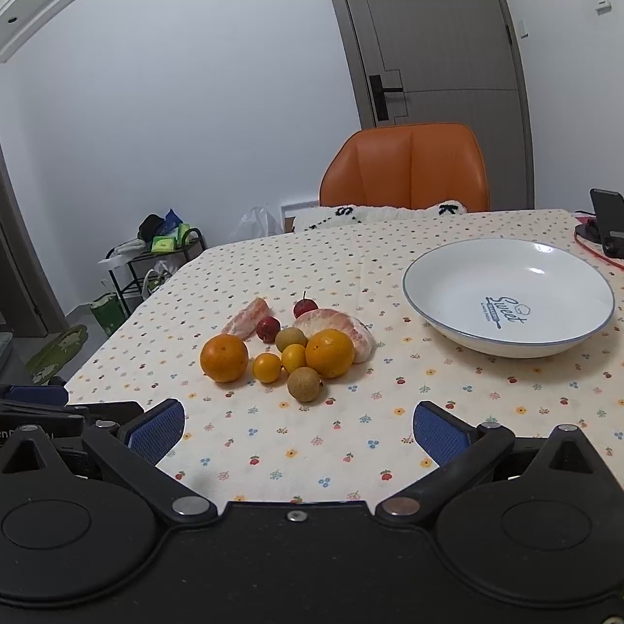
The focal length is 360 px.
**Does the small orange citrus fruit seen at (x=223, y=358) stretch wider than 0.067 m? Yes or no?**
no

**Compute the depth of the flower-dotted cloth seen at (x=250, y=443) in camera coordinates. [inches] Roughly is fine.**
10 in

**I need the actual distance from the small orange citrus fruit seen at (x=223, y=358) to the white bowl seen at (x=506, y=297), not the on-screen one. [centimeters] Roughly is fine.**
28 cm

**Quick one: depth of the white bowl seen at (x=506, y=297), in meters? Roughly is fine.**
0.32 m

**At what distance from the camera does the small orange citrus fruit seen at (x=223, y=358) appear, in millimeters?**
298 mm

